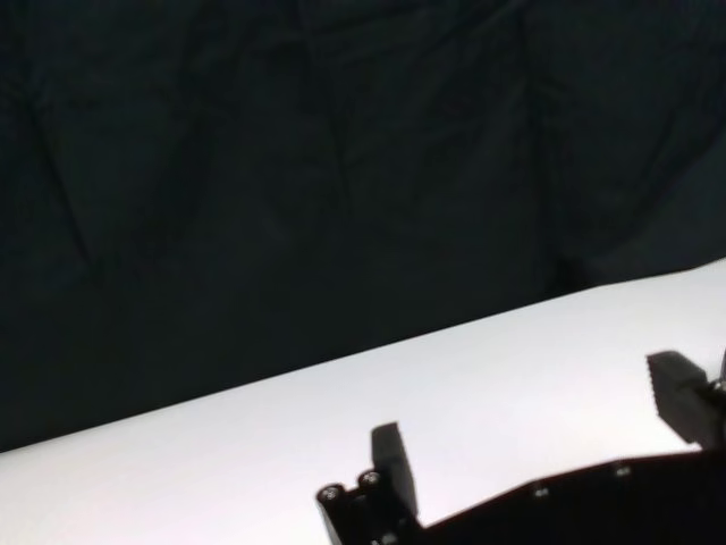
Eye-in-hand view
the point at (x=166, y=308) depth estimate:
560 mm
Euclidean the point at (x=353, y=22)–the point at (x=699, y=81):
281 mm
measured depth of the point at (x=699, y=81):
549 mm
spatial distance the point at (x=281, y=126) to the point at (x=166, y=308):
177 mm
